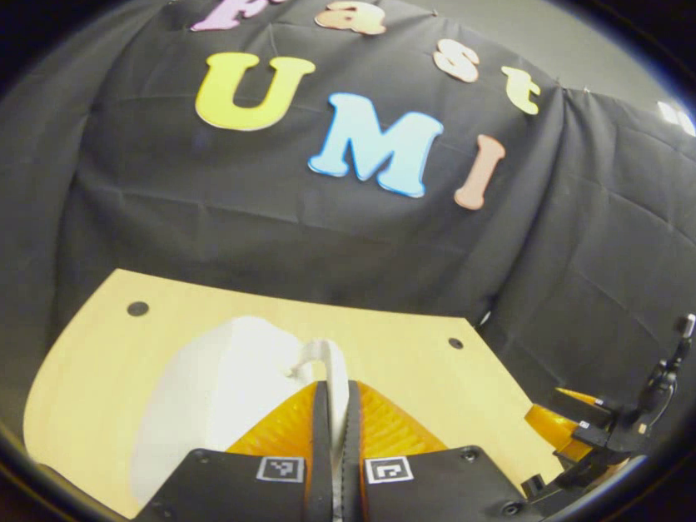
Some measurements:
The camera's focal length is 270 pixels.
Depth order question: does the surface at [387, 358] come after the surface at [479, 304] going away from the camera?
=> no
Report the depth value at the surface at [421, 356].
=> 75.3cm
Estimate the distance between the camera and the surface at [379, 234].
=> 101.2cm
